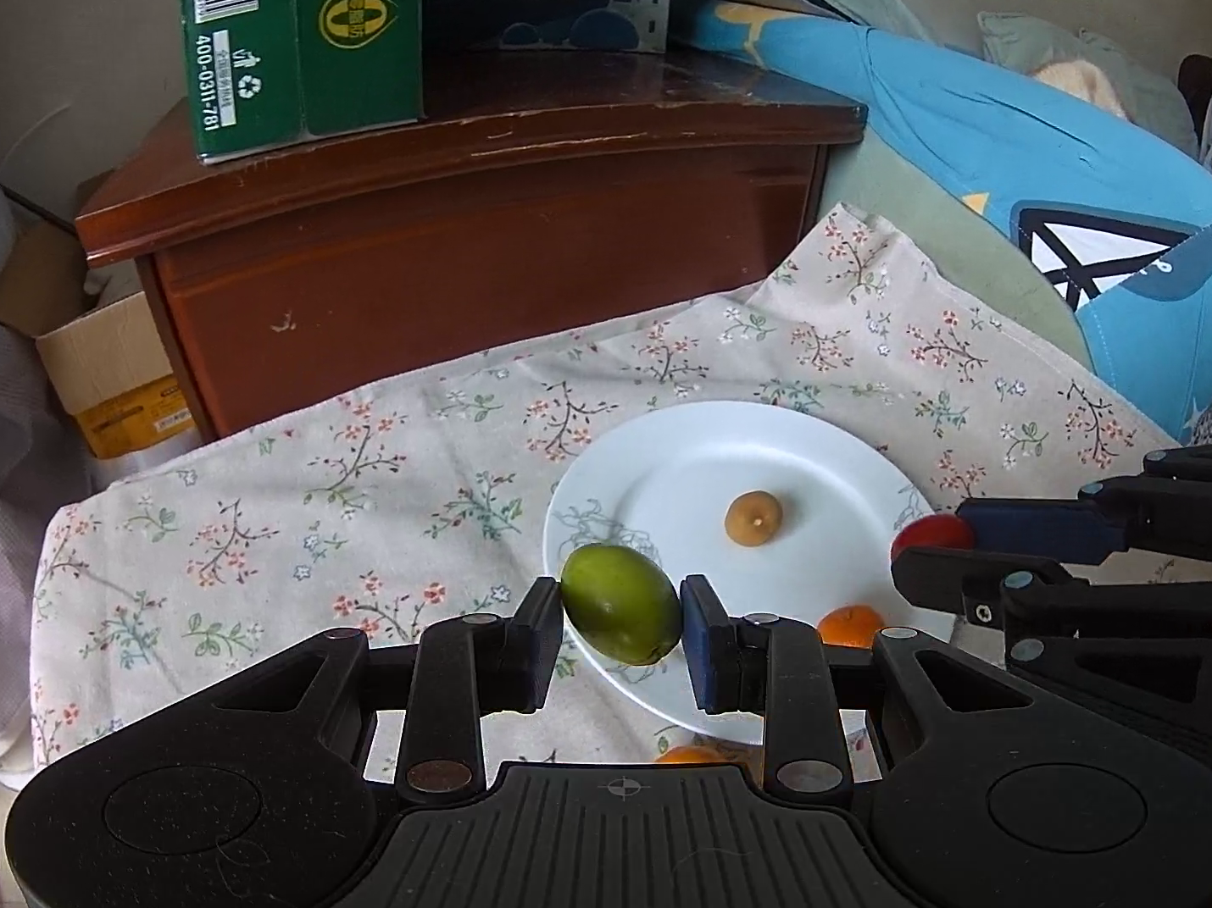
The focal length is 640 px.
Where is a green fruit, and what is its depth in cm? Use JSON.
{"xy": [619, 603], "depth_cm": 14.0}
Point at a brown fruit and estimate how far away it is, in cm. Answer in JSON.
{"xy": [753, 518], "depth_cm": 29.3}
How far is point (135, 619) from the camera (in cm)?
23.9
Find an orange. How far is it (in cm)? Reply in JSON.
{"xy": [849, 626], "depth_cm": 24.5}
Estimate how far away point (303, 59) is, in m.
0.22
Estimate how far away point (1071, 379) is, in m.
0.31
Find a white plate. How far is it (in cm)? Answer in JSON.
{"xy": [709, 465], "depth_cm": 34.6}
